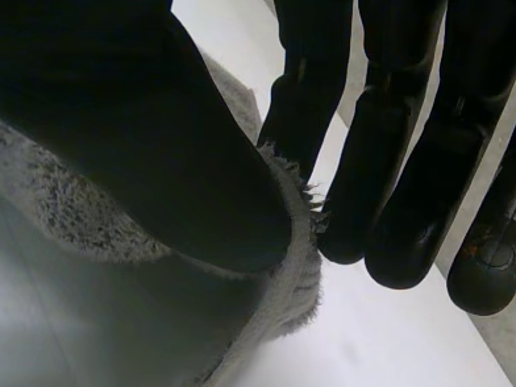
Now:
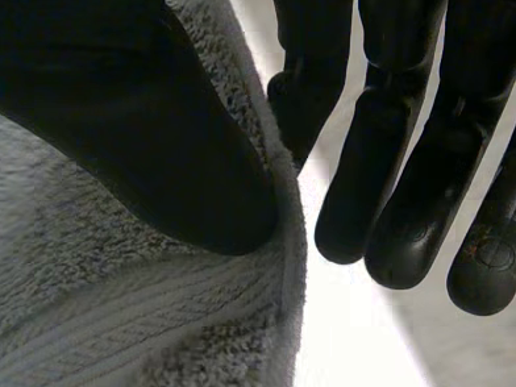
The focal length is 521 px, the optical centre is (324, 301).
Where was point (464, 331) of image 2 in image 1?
out of view
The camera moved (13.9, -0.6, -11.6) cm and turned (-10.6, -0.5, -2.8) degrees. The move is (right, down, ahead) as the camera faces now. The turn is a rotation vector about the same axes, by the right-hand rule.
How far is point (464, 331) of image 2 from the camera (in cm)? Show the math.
Same point in image 1: out of view, so can't triangulate
Depth by eye ~ 71.1 cm
